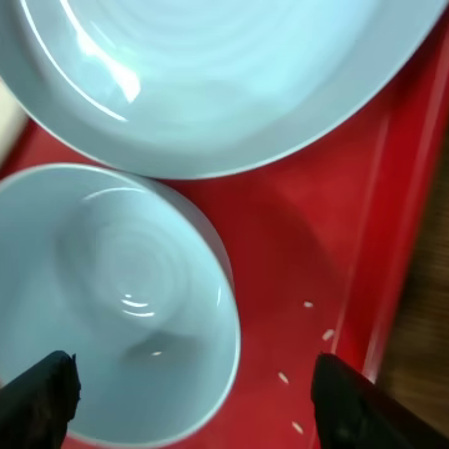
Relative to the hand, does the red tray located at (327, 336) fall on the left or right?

I'm going with right.

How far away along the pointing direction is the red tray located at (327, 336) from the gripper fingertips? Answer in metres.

About 0.067 m along the axis.

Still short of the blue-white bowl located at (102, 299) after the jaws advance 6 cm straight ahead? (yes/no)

yes

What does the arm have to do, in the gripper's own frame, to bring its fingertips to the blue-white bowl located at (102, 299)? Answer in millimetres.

Move 44 mm to the left, 45 mm down and 92 mm forward.

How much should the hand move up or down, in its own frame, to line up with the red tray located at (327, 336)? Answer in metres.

For the arm to point straight at the red tray located at (327, 336), its up/down shift in gripper coordinates is 0.046 m down.

